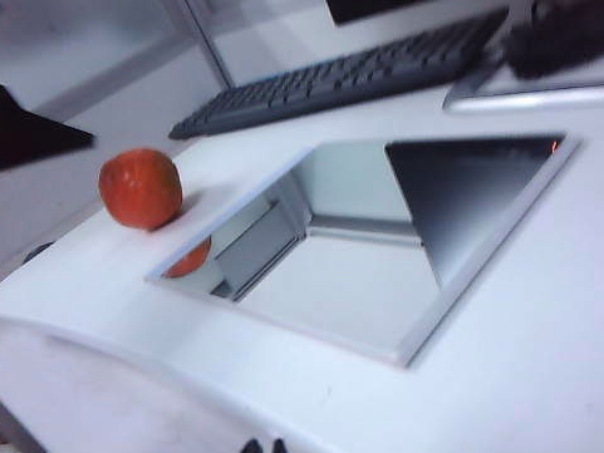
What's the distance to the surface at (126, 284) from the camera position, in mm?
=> The depth is 457 mm.
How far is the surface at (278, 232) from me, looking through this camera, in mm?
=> 418 mm from the camera.
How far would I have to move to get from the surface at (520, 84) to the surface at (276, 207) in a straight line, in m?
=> I'd say 0.219 m.
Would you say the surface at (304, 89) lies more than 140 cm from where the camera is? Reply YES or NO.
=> NO.
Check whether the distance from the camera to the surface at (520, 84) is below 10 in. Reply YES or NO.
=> NO.
